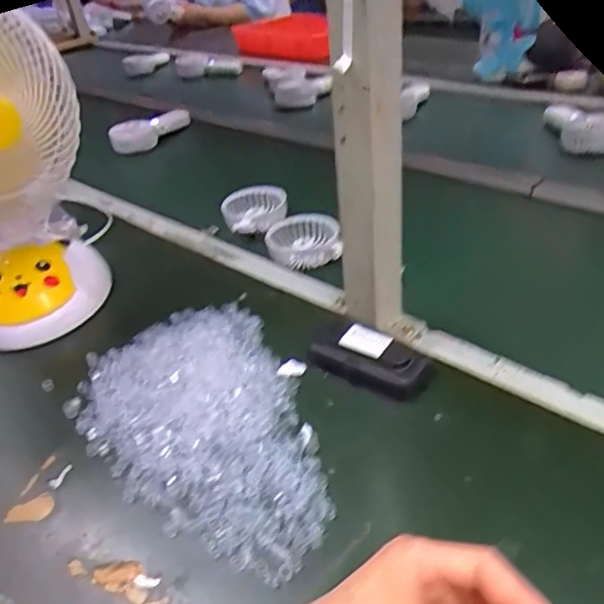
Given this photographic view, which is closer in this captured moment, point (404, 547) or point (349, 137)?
point (404, 547)

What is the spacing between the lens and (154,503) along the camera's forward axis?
1.360 ft

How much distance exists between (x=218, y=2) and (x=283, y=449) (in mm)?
2159

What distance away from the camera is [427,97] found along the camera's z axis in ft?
3.819

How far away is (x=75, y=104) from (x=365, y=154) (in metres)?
0.308

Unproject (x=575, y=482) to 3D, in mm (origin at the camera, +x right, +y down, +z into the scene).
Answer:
(191, 126, 397)

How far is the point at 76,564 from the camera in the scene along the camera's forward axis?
1.259ft

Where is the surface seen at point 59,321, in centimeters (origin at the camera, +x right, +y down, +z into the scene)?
(-24.9, 2.0, 58.1)

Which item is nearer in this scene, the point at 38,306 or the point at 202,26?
the point at 38,306

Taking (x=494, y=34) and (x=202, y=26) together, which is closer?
(x=494, y=34)

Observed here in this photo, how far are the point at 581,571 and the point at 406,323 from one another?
9.73 inches

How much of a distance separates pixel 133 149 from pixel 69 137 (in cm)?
54.2

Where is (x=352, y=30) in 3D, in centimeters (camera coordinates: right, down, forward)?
(3.7, -20.0, 41.8)

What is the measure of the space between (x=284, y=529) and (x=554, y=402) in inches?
9.63

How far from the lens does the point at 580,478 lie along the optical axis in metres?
0.397

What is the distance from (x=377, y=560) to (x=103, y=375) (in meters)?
0.325

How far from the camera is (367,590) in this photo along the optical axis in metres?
0.273

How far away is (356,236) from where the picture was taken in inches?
20.16

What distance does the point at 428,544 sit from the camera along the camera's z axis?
0.935 feet

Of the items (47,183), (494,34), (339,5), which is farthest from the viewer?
(494,34)

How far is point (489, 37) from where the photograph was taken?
1.223 meters

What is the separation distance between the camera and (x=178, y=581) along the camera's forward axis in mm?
370

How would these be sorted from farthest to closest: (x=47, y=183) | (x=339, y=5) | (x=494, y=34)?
1. (x=494, y=34)
2. (x=47, y=183)
3. (x=339, y=5)
